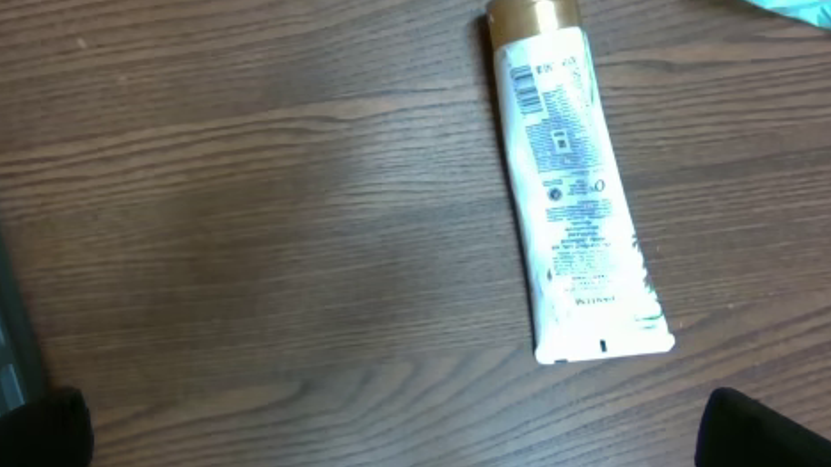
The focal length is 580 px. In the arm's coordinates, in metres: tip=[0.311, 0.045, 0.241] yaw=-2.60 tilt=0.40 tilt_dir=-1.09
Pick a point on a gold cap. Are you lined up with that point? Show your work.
Gold cap: at (533, 9)
Going straight down, the gripper lands at: (370, 249)
Gap right in the image ≈ 0.081 m
Gap up in the image ≈ 0.130 m
Image right, in the arm's axes = (cos(yaw), sin(yaw)) = (cos(-2.60), sin(-2.60)) = (-0.857, -0.516)
Image up, in the arm's axes = (-sin(yaw), cos(yaw)) = (0.516, -0.857)
Move = gap right × image right + gap up × image up = 0.081 × (-0.857, -0.516) + 0.130 × (0.516, -0.857) = (-0.002, -0.153) m
Target = tip + move = (0.311, 0.045) + (-0.002, -0.153) = (0.309, -0.108) m
Length of the move = √((-0.002)² + (-0.153)²) = 0.153 m
Lined up (within 0.02 m)? 0.153 ≥ 0.02, so no
